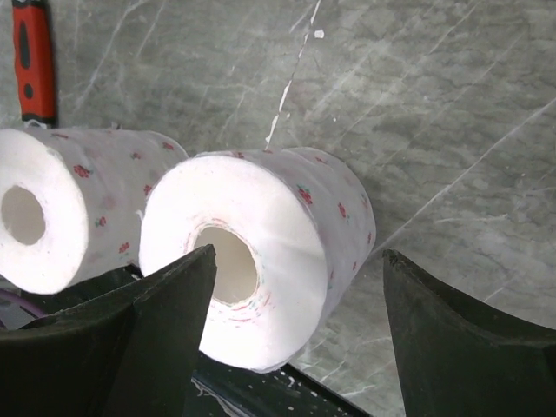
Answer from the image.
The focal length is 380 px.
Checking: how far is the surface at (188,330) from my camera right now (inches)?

4.8

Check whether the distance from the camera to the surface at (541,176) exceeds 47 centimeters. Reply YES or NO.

NO

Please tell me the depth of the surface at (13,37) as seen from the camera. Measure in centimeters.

36.8

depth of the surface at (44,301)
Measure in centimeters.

44.9

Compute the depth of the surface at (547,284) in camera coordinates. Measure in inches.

9.1

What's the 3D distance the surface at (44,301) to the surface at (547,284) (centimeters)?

49.5

